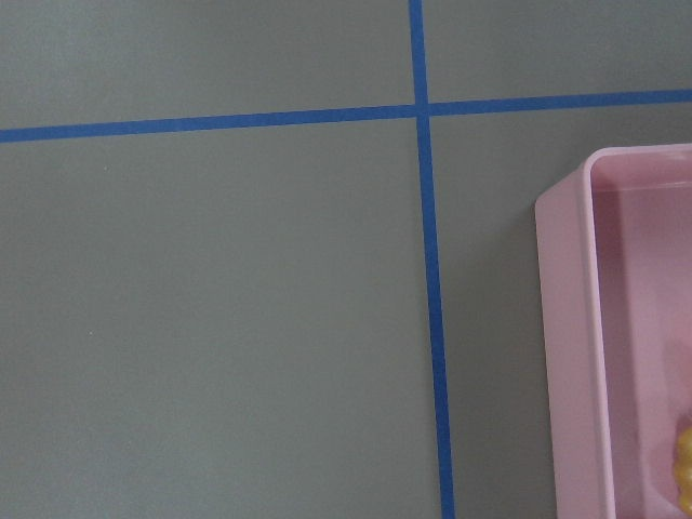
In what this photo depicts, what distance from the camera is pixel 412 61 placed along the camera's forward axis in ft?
1.27

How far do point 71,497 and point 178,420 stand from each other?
10.1 centimetres

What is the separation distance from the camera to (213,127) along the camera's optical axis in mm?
386

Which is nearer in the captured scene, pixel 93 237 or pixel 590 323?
pixel 590 323

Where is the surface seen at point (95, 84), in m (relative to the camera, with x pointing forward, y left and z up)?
(0.387, 0.194, 0.137)

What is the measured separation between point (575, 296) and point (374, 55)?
0.23 metres

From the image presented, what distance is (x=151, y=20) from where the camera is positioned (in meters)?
0.39

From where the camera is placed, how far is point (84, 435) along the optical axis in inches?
15.00

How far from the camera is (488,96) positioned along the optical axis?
385 mm

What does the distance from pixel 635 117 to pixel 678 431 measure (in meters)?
0.24

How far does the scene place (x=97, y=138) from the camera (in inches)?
15.20

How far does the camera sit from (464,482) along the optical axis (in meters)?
0.38

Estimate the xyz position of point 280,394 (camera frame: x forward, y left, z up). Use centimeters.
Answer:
(38.1, 5.0, -10.0)

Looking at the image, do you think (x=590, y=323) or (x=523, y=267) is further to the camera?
(x=523, y=267)

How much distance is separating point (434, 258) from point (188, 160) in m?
0.20

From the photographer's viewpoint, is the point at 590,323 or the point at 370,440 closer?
the point at 590,323

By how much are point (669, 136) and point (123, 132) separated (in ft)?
1.37

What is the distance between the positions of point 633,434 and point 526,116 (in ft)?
0.83

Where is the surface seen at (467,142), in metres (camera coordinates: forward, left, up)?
(0.385, -0.093, 0.092)

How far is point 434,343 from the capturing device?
0.38 m

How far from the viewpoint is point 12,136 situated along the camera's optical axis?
0.39m
